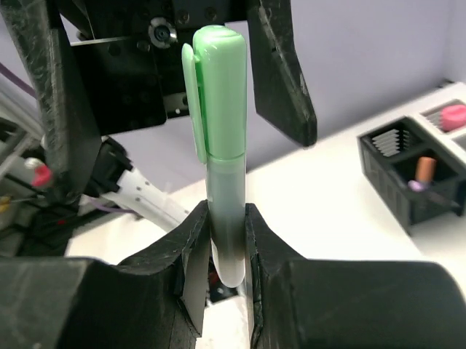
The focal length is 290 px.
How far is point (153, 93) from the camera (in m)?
0.163
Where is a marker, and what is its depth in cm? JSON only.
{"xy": [215, 63], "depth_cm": 8.3}
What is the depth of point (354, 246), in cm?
59.6
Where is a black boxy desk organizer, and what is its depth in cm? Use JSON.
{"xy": [411, 206], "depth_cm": 49.8}
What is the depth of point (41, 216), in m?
2.651
